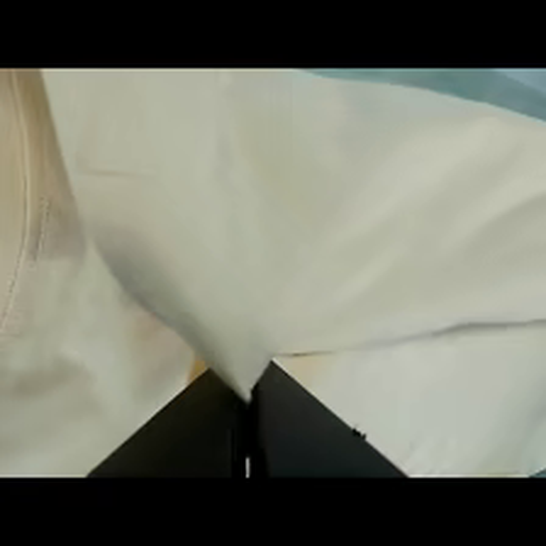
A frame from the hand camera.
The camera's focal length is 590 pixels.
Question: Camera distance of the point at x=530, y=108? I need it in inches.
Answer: 12.9

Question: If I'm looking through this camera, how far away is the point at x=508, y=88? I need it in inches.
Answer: 12.2

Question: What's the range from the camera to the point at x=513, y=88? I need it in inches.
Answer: 12.3

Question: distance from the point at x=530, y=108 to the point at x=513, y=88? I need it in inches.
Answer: 0.9

